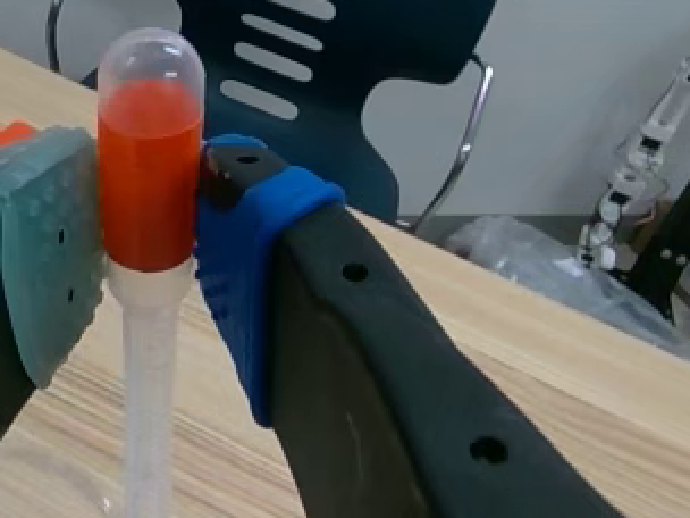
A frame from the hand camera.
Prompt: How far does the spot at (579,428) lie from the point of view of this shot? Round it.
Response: 47 centimetres

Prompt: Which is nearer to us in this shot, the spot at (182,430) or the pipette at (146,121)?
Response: the pipette at (146,121)

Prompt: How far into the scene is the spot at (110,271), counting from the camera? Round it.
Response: 11 centimetres

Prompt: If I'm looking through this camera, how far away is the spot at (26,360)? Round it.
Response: 10 centimetres

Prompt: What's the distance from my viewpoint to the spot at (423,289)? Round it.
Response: 51 centimetres

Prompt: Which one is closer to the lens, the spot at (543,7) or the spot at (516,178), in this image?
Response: the spot at (543,7)

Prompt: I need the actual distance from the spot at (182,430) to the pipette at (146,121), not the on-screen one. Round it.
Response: 30 centimetres

